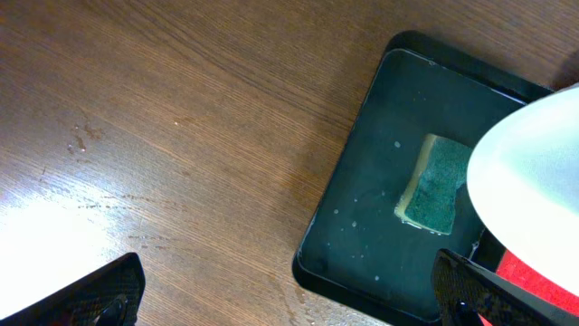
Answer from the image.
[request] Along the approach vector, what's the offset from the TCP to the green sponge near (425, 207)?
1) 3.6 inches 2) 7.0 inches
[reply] 2
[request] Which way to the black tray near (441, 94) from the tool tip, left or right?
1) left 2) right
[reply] 2
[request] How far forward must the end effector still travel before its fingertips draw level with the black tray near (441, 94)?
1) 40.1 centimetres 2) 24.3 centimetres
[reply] 2
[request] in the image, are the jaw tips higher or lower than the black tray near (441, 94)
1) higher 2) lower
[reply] 2
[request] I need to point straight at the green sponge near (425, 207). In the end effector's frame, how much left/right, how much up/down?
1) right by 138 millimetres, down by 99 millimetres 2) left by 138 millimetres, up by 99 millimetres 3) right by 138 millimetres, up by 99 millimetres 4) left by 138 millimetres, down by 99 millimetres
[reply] 1
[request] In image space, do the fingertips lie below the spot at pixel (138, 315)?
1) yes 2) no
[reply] 2
